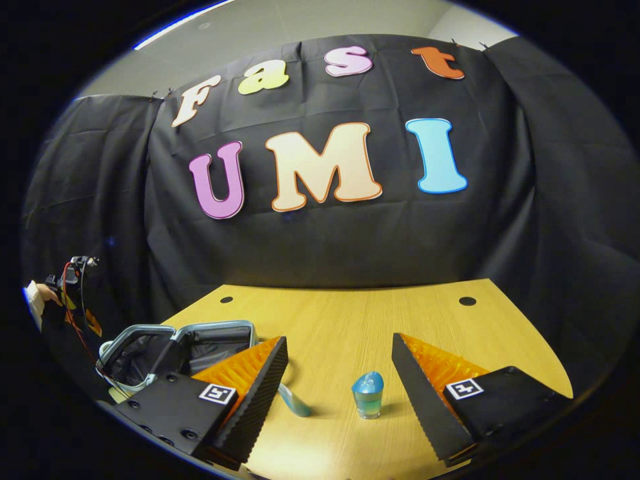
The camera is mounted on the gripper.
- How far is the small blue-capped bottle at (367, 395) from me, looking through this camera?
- 18.6 cm
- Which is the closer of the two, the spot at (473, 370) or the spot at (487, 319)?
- the spot at (473, 370)
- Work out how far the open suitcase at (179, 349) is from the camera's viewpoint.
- 37.9 cm
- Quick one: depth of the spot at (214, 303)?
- 74.7 cm
